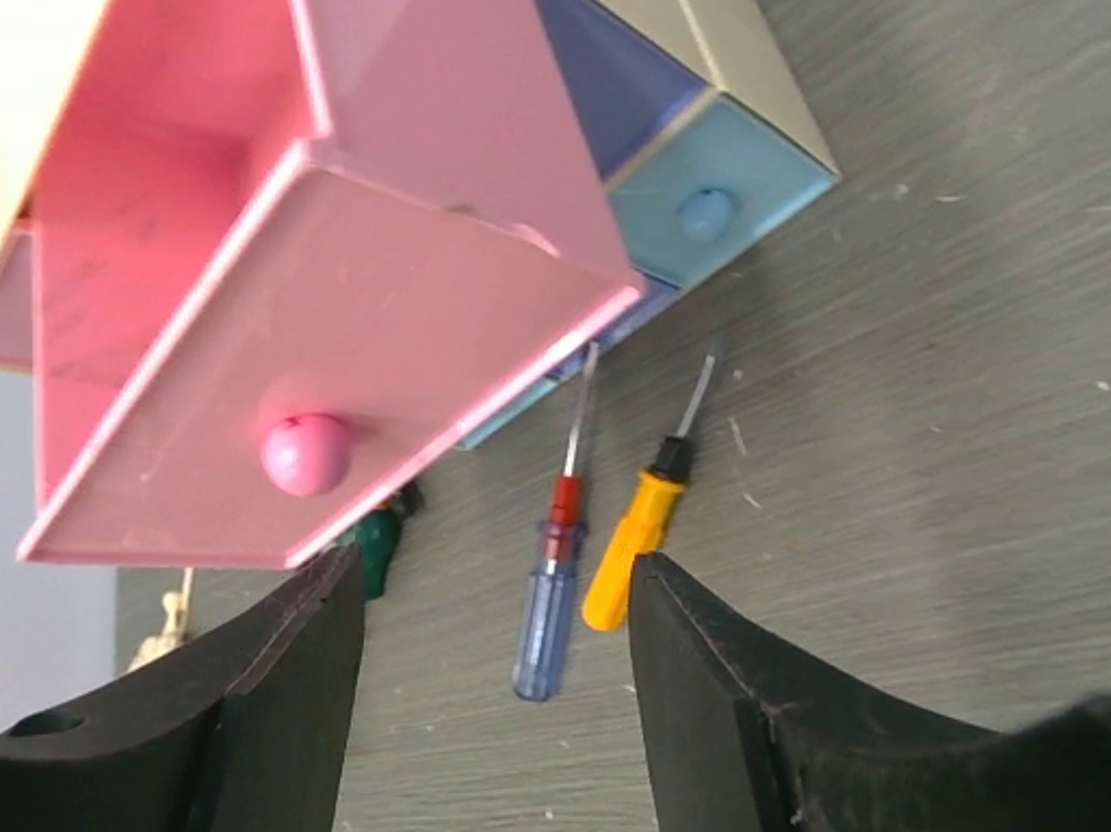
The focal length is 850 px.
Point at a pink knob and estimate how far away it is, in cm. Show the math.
Location: (308, 447)
Opposite edges: (263, 462), (349, 450)
Apparent span = √((349 − 263)² + (462 − 450)²) = 87 px
True span ≈ 1.9 cm
Depth = focal length × true span / apparent span = 850 × 1.9 / 87 = 18.6 cm
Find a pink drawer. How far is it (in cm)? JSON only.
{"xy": [317, 198], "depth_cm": 12.4}
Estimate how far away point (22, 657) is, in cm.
83.0
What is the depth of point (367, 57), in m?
0.136
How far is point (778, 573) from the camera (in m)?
0.313
